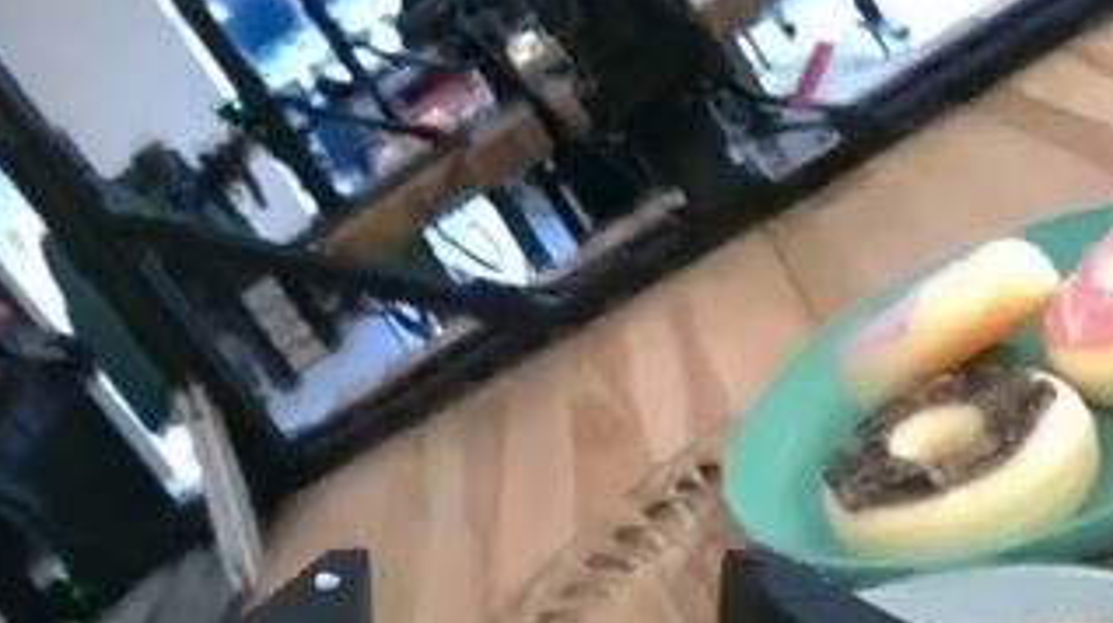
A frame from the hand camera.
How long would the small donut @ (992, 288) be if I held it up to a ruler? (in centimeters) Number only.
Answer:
7.7
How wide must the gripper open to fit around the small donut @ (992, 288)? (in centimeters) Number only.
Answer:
2.9
